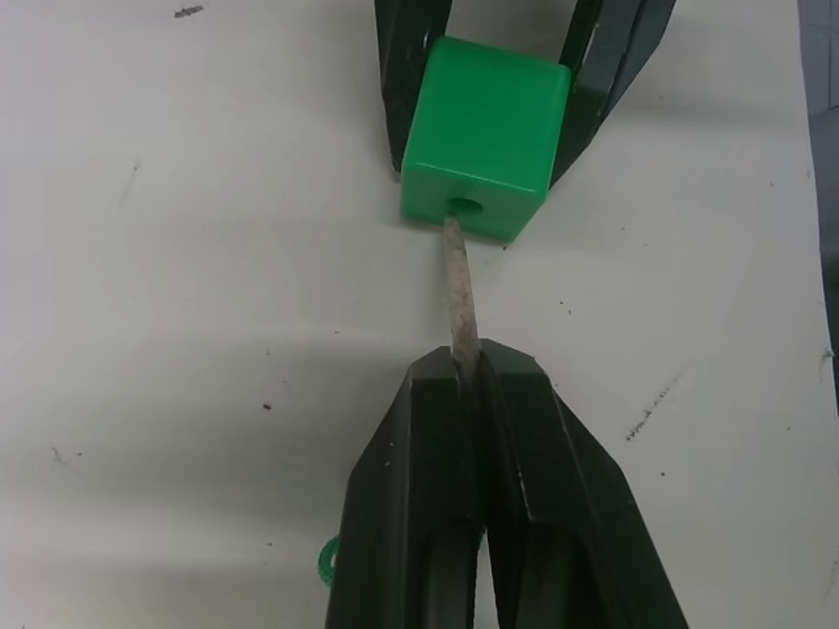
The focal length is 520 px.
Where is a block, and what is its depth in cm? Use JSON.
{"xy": [490, 105], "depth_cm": 10.3}
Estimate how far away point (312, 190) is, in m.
0.127
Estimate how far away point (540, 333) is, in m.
0.120
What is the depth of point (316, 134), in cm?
13.0
